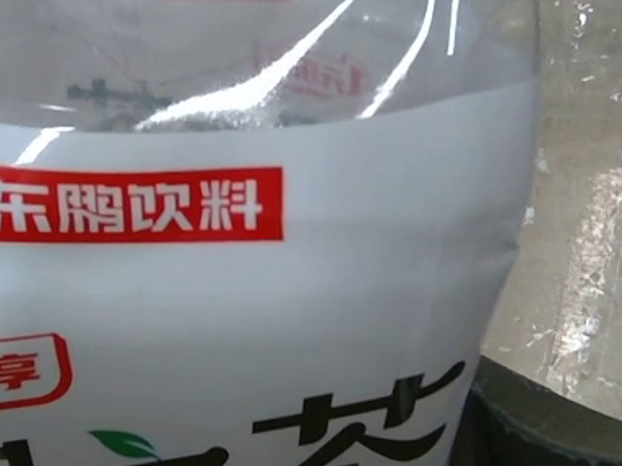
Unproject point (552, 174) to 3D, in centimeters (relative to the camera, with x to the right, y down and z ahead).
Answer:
(11.4, -2.8, 30.9)

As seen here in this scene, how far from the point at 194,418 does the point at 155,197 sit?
0.92 inches

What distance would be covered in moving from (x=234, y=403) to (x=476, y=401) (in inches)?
1.61

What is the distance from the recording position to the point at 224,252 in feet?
0.18

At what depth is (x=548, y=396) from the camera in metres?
0.09

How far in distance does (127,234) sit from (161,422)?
0.02 meters

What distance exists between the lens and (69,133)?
0.159 feet

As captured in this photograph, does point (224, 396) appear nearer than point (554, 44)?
Yes

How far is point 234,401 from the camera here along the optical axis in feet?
0.20

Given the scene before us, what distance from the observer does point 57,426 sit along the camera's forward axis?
6.1cm

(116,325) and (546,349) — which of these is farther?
(546,349)

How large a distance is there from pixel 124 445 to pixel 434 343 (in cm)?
3.2

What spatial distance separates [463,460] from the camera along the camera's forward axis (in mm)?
91

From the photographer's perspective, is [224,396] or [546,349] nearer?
[224,396]

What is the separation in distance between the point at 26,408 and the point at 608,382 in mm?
279

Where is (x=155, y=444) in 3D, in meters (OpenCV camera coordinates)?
(-0.016, 0.021, 0.063)

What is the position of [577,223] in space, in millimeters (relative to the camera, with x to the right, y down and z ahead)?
(122, -5, 303)

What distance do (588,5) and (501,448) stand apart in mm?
245

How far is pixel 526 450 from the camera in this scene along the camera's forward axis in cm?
7.2

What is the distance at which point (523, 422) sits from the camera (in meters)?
0.08

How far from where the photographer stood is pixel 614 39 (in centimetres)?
30.0
